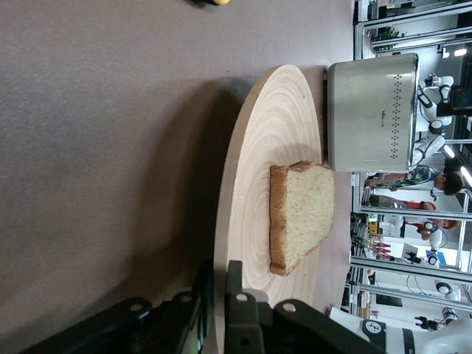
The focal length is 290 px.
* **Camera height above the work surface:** 4.6 inches
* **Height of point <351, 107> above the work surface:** 2.3 inches
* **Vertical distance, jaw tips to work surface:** 1.5 inches
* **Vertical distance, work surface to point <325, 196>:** 2.5 inches
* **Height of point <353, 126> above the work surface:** 2.4 inches
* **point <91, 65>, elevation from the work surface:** 0.0 inches
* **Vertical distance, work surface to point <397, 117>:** 5.7 inches
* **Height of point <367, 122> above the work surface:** 3.6 inches
